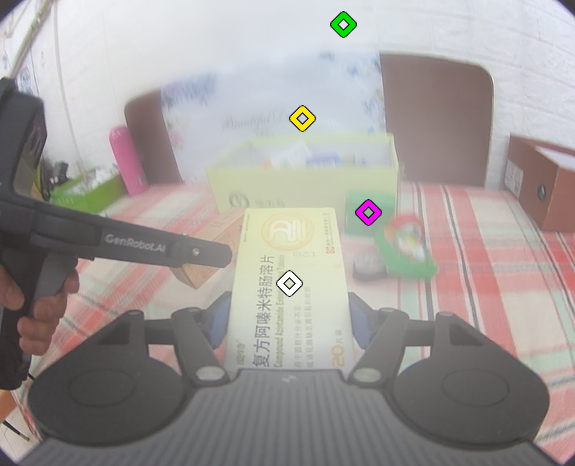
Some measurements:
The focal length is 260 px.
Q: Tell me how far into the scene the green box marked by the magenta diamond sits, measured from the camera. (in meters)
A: Somewhere near 0.318 meters.
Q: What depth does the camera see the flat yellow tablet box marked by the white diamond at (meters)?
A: Roughly 0.131 meters.
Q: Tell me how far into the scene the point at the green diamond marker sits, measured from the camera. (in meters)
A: Estimated at 0.366 meters.
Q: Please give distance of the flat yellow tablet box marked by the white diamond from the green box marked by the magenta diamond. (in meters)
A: Close to 0.217 meters.
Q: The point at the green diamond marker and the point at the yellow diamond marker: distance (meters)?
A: roughly 0.203 meters
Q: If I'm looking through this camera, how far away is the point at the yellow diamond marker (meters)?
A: That's 0.468 meters.
